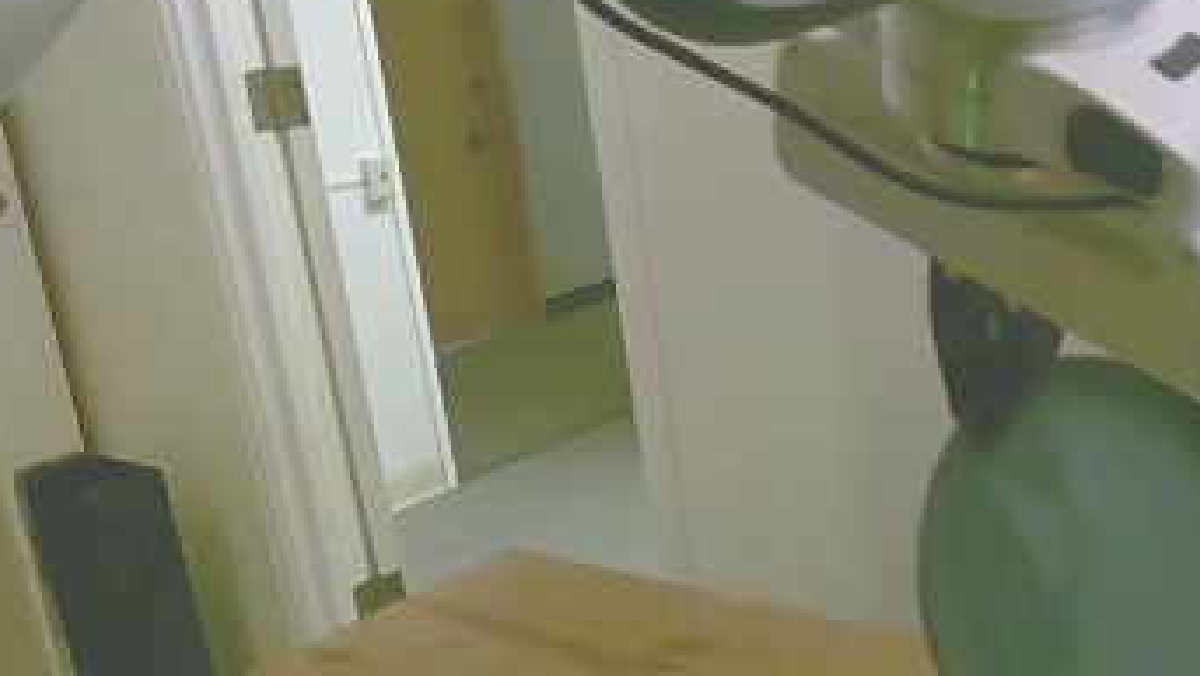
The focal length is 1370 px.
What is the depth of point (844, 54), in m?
0.473
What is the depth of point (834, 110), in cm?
49.8
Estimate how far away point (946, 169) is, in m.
0.469
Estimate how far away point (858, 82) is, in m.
0.475
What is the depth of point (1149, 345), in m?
0.444
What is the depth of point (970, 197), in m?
0.467
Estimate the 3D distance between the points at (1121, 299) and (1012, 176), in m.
0.053
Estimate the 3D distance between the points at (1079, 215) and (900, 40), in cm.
8.2
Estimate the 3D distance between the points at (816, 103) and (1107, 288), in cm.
12.8
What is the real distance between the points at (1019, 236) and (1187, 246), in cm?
7.1
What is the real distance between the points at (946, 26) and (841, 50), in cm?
8.4
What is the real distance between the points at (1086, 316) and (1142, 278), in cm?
3.2
